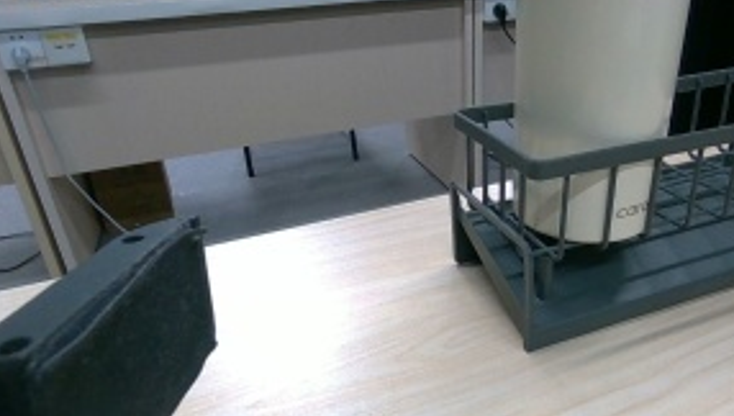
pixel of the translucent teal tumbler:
Can't see any translucent teal tumbler.
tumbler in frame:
True.
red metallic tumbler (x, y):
No red metallic tumbler in this image.
